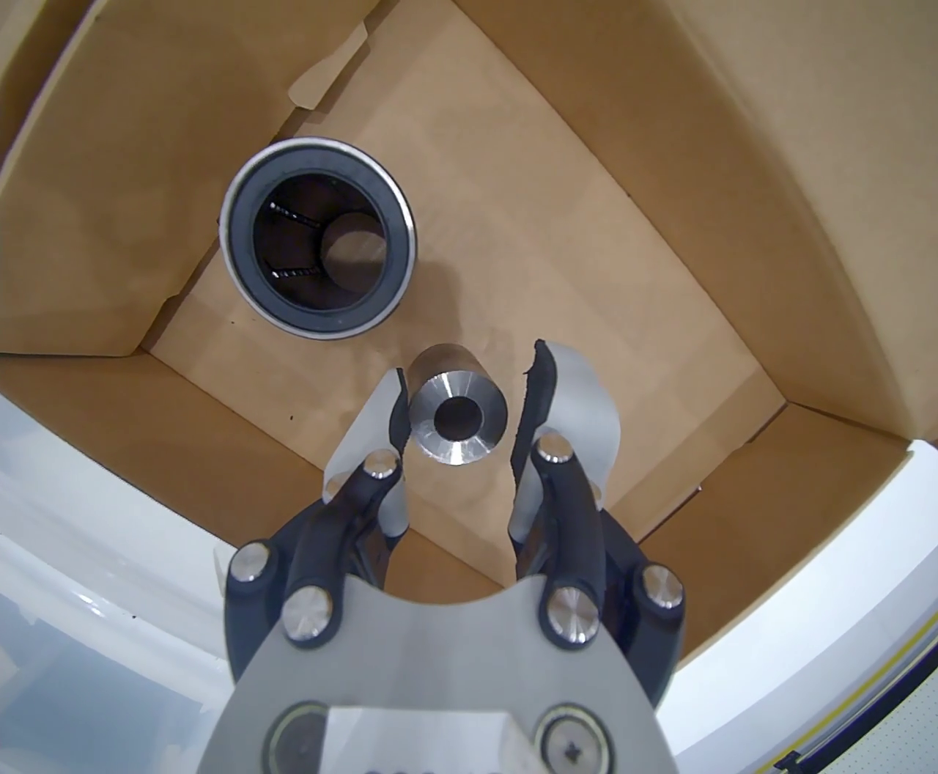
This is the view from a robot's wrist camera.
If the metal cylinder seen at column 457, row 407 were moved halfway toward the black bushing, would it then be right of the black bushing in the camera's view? yes
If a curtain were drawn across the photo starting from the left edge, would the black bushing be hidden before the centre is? yes
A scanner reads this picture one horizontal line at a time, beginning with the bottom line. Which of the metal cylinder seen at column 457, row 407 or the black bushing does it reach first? the metal cylinder
